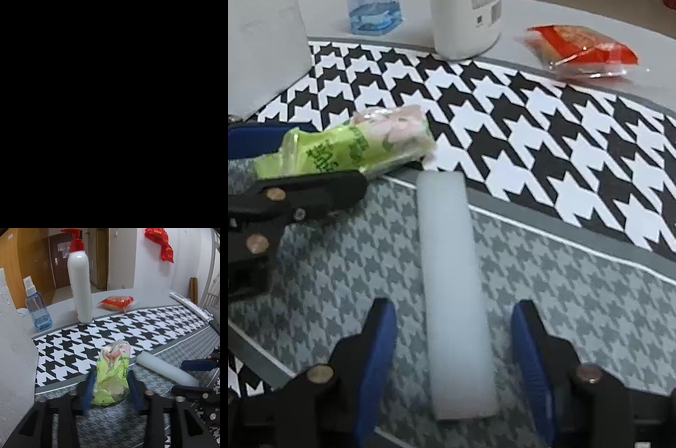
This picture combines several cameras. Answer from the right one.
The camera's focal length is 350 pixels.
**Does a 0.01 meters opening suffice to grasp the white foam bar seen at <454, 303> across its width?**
nope

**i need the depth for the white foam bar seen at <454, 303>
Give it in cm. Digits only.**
12.6

